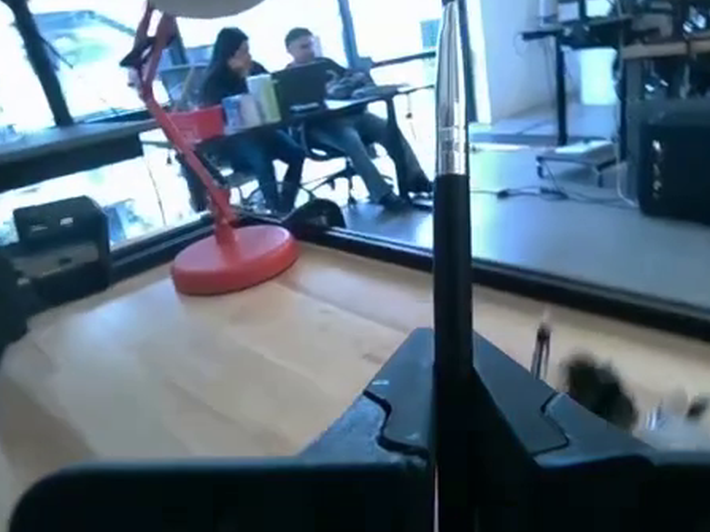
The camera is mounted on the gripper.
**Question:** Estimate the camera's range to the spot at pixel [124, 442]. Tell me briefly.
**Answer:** The depth is 371mm.

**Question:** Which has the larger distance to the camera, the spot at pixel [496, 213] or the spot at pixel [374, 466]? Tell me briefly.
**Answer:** The spot at pixel [496, 213] is farther.

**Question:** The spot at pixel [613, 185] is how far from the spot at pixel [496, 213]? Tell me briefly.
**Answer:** They're about 833mm apart.

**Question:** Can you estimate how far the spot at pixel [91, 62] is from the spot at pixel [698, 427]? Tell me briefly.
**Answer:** The distance is about 3546mm.

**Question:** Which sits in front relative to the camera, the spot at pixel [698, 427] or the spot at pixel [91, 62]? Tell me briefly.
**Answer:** The nearer one is the spot at pixel [698, 427].

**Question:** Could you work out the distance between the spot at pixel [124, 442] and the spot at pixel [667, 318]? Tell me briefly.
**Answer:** ~394mm

